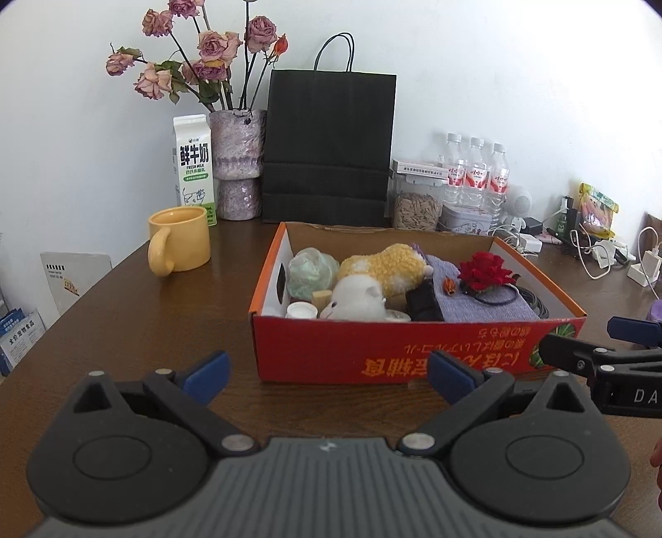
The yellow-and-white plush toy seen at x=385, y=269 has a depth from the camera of 32.5 cm.
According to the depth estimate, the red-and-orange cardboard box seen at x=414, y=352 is 23.4 cm from the camera.
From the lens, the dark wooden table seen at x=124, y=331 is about 29.0 cm away.
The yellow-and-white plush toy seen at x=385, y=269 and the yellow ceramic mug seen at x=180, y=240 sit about 28.3 cm from each other.
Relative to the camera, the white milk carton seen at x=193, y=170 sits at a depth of 53.8 cm.
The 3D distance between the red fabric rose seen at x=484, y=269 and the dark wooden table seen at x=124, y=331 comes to 39.5 cm.
